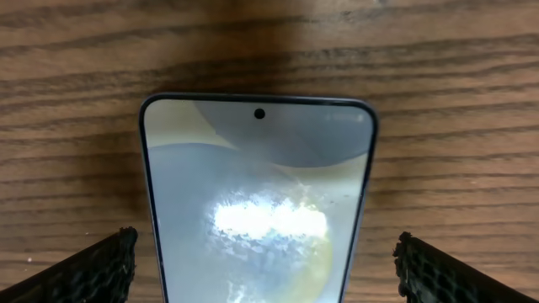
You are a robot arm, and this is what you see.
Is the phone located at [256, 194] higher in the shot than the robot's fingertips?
Yes.
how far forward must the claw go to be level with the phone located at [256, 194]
Still 1 cm.
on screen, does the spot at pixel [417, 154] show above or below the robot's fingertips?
The spot at pixel [417, 154] appears above the robot's fingertips in the image.
